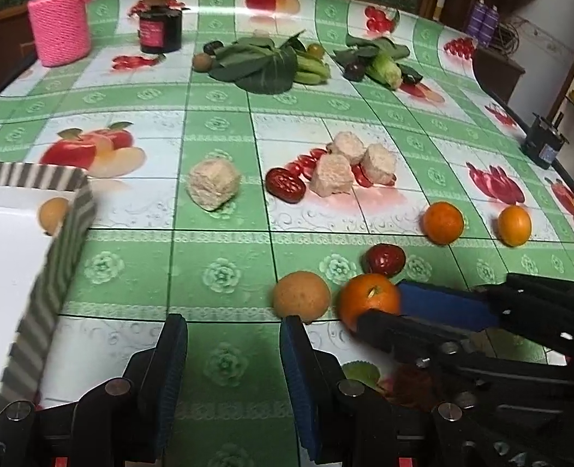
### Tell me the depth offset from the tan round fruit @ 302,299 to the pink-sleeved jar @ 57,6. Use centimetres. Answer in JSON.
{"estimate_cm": 10.8}

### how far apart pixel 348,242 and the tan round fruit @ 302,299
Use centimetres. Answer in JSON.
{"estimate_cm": 7.0}

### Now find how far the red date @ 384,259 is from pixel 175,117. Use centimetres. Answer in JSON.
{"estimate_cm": 20.7}

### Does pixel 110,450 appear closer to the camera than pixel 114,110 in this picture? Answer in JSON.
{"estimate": true}

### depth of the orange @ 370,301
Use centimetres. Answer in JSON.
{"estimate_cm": 15.5}

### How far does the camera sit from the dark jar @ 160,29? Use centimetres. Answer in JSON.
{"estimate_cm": 34.4}

